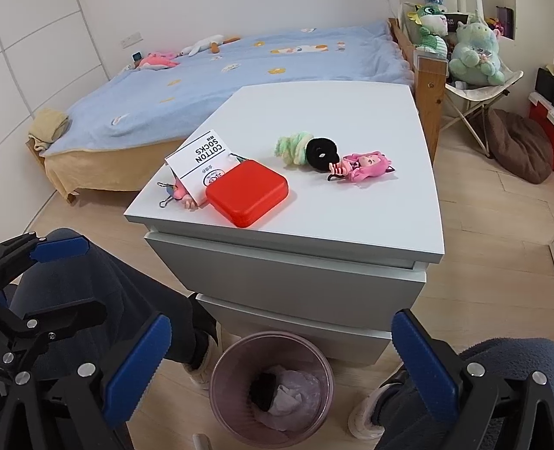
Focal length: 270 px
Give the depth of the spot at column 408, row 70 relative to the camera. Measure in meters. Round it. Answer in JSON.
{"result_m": 0.52}

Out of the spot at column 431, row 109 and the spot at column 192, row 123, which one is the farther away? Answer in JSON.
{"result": "spot at column 192, row 123"}

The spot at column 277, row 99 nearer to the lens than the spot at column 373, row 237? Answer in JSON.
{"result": false}

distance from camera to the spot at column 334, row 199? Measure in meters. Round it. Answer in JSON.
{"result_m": 0.24}

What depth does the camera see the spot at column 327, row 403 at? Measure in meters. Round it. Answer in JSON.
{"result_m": 0.34}

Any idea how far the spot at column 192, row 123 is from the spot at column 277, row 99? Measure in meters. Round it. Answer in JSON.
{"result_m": 0.34}

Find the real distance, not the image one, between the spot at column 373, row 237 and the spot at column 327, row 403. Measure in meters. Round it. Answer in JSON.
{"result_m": 0.29}

